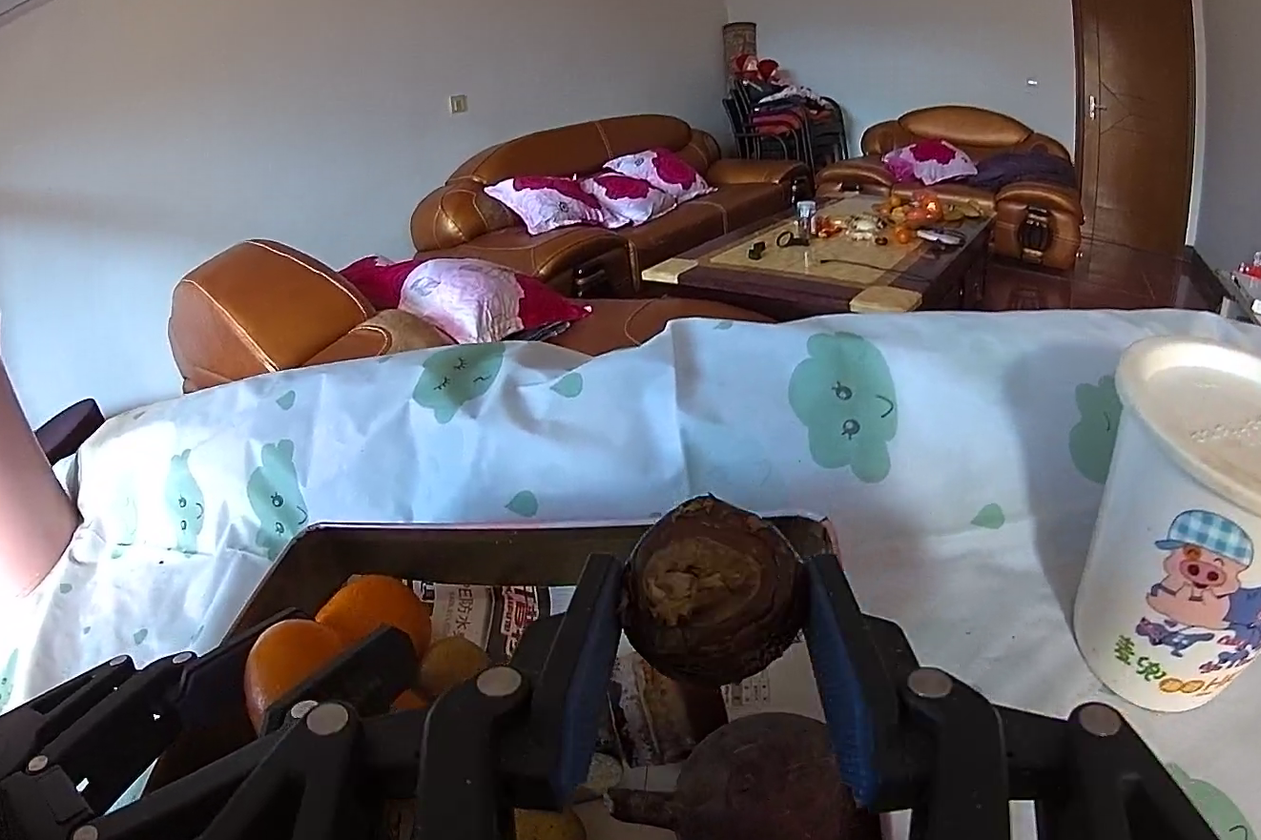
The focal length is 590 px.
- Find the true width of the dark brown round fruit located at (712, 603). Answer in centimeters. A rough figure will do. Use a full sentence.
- The span of the dark brown round fruit located at (712, 603) from edge to edge is 4 centimeters.
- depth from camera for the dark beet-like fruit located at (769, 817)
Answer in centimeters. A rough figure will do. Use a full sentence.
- In this image, the depth of the dark beet-like fruit located at (769, 817) is roughly 9 centimeters.
